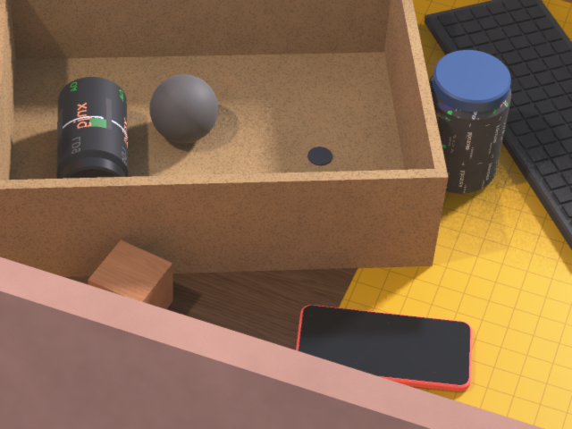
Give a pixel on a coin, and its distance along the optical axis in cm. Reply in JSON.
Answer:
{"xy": [320, 155], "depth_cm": 160.2}

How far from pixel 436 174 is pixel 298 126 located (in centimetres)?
23.7

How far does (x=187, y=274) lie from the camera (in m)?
1.50

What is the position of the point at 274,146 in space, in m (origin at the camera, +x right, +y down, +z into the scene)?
(-0.011, -0.067, 1.611)

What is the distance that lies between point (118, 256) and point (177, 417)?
1.977 feet

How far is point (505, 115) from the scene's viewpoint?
5.003 ft

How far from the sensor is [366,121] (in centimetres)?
163.9

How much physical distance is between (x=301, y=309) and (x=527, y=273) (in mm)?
218

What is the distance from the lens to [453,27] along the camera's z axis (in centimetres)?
172.1

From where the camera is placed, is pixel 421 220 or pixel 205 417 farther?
pixel 421 220

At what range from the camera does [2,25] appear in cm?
153.6

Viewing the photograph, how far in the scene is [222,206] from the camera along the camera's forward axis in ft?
4.71

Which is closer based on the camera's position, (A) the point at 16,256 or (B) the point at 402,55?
(A) the point at 16,256

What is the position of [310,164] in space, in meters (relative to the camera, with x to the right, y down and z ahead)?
(0.024, -0.049, 1.597)

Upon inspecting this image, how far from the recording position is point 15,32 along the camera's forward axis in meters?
1.65

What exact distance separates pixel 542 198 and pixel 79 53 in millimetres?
492

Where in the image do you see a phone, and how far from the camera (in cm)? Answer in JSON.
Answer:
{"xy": [391, 345], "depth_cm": 144.5}

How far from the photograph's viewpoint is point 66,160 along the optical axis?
150.9 cm

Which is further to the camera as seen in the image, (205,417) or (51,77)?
(51,77)
